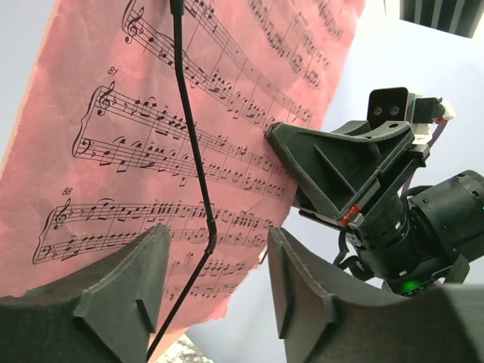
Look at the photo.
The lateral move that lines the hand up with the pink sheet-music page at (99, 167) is 51 mm to the left.
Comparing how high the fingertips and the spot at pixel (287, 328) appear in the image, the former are higher.
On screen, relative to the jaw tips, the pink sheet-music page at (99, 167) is higher.
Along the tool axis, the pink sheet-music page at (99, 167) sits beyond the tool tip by 14 mm.
